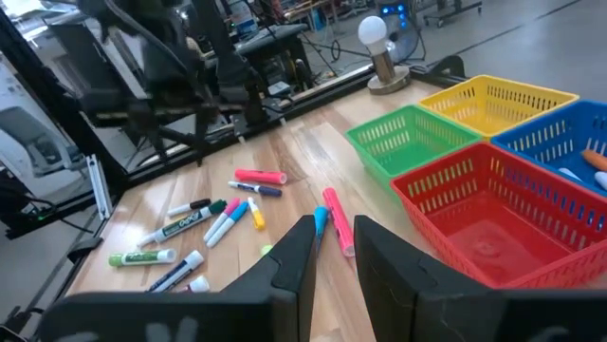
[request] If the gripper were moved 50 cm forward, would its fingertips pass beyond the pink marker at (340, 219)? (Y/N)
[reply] Y
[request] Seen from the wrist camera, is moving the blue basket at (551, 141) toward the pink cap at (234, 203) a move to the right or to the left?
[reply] left
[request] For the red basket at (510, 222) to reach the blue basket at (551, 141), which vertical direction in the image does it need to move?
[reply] up
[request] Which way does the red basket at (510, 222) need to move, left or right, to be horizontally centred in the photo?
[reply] left
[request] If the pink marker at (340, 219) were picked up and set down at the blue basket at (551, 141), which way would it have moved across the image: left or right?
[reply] right
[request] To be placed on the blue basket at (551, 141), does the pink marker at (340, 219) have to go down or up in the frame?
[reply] up
